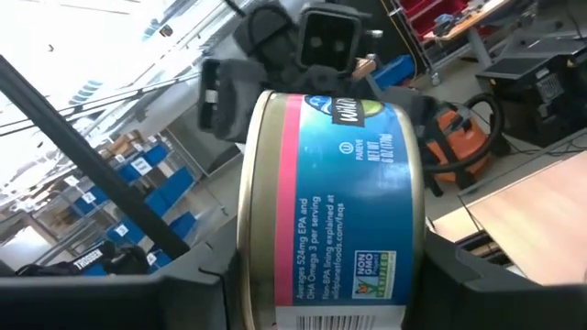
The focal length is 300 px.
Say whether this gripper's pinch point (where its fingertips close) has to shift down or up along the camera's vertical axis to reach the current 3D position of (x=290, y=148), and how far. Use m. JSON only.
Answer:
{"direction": "up", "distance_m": 0.023}

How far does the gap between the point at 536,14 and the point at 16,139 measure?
18.956 ft

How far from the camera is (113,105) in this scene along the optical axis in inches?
170.97

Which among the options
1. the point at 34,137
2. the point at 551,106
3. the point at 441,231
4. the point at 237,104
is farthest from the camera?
the point at 34,137

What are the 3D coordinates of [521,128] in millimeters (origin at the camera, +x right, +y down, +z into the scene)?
(1573, -263, 2031)

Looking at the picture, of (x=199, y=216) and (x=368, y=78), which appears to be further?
(x=199, y=216)

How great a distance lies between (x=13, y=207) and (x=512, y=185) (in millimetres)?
4308

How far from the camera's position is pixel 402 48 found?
4.179m

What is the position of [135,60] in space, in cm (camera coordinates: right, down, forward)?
(-226.9, -152.4, 419.7)

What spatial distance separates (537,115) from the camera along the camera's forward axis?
183.0 centimetres

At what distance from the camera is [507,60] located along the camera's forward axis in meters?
2.027

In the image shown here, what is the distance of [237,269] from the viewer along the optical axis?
6.7 centimetres

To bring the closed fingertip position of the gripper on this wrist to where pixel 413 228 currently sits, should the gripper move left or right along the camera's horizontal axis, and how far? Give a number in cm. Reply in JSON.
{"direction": "right", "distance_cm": 1.8}

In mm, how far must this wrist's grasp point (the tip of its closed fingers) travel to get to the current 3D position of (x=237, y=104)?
123

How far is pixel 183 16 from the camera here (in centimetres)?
420.6

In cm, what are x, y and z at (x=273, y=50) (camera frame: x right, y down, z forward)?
(-2.0, -11.1, 28.2)

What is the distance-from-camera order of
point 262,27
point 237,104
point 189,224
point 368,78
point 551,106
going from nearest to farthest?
point 237,104 → point 262,27 → point 551,106 → point 368,78 → point 189,224

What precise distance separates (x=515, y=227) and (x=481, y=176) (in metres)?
1.904

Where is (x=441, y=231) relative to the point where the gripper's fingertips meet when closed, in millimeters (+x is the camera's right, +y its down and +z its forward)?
(328, 130, 567)

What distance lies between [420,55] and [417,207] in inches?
179.57

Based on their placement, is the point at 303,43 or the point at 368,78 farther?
the point at 368,78

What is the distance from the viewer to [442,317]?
6.5 centimetres

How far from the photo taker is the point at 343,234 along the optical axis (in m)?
0.070

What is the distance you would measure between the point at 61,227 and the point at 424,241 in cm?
408.9

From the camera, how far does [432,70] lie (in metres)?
3.996

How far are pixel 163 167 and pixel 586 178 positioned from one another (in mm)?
4663

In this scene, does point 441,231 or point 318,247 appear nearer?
point 318,247
